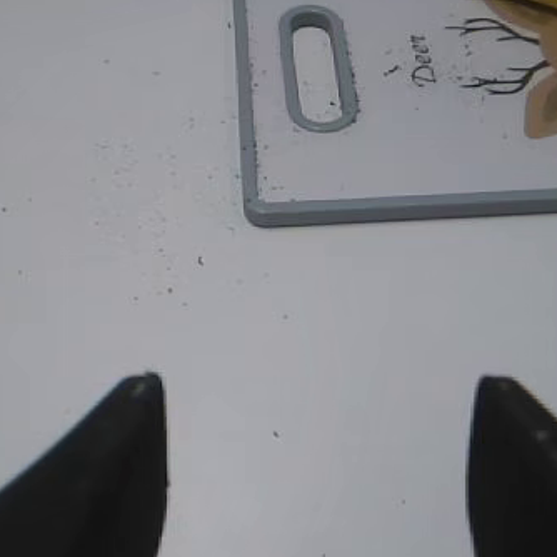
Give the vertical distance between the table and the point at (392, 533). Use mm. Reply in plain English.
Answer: Its height is 0 millimeters.
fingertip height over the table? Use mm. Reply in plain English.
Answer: The tips are 215 millimeters up.
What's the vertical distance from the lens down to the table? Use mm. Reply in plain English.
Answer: The camera is at 329 millimeters.
